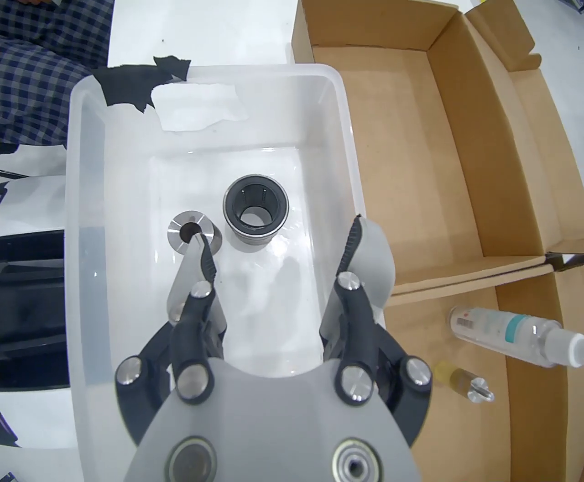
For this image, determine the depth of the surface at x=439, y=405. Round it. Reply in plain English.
I'd estimate 23 centimeters.

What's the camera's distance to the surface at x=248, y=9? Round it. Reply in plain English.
28 centimeters, roughly.

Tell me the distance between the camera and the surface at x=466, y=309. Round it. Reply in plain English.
About 23 centimeters.

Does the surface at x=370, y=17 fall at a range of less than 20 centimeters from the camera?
no

